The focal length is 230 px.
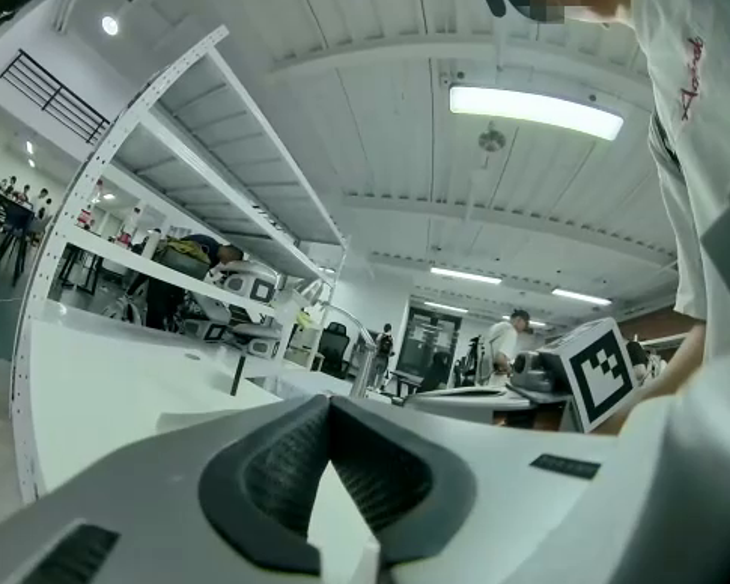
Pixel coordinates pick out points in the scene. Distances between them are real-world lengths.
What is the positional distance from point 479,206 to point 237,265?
9.031 ft

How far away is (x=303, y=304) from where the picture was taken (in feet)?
1.53

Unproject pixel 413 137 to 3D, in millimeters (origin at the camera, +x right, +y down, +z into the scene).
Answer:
(501, -1445, 1903)

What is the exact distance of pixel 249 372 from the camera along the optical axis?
119.3 centimetres

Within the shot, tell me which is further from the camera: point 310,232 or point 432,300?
point 432,300

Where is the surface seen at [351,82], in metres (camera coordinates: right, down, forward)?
(-0.040, -1.696, 1.426)

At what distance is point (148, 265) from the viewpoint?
0.53m

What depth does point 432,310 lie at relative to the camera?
538.6cm

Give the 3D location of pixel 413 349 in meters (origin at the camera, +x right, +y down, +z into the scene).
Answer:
(1.140, 1.352, 5.289)

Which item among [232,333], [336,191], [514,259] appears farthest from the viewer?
[514,259]

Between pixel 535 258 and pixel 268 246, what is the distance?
391.3 centimetres

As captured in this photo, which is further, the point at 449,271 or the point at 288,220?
the point at 449,271

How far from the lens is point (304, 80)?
1.43m

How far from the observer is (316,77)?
1402 millimetres

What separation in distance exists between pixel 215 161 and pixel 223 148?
6.56 inches

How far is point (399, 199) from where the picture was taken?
9.397 ft

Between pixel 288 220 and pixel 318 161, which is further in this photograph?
pixel 318 161

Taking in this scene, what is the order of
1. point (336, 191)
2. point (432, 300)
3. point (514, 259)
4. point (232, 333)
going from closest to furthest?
point (232, 333), point (336, 191), point (514, 259), point (432, 300)

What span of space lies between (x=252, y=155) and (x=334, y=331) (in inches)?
112.61

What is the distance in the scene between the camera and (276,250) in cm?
142.0

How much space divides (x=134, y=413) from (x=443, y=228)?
359.6cm

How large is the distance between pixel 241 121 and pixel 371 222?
2896mm

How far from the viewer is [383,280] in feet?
16.48
